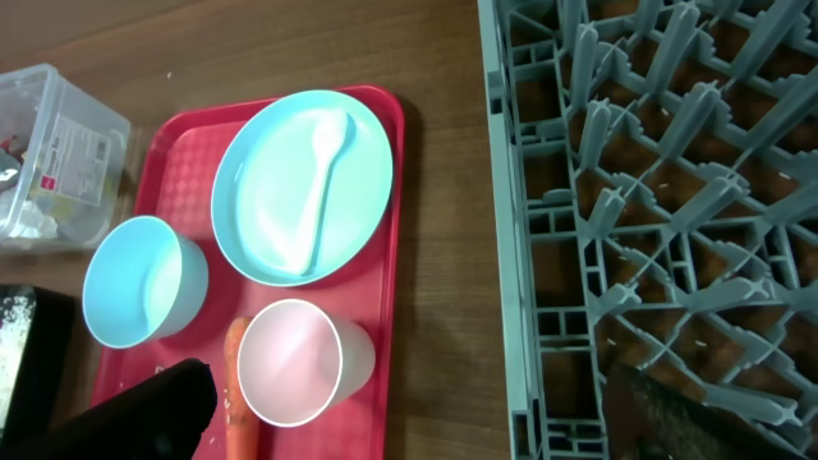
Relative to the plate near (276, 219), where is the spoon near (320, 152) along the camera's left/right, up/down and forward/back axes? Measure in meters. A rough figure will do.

Right 0.04 m; up 0.06 m; back 0.00 m

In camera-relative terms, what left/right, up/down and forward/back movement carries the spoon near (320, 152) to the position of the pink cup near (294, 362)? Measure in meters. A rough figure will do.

Left 0.00 m; down 0.17 m; back 0.07 m

